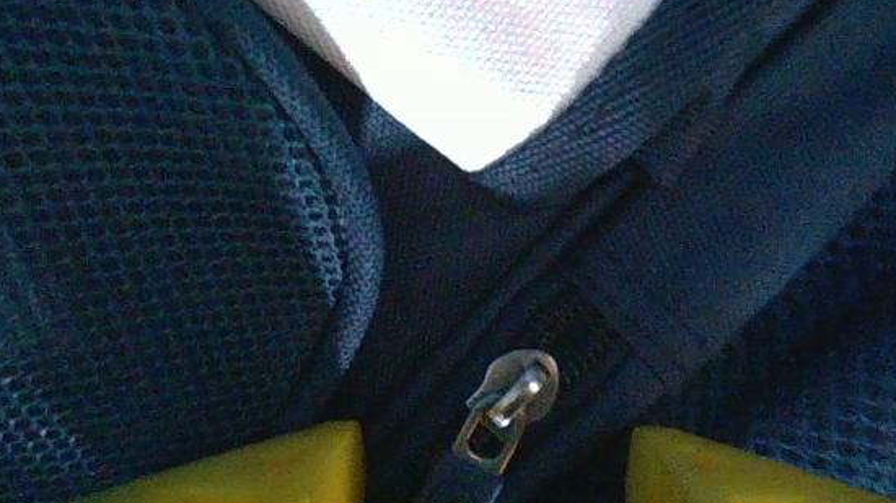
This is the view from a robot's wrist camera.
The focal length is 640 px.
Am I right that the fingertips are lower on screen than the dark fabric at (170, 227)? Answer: Yes.
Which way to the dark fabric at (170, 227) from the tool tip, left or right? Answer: Left.
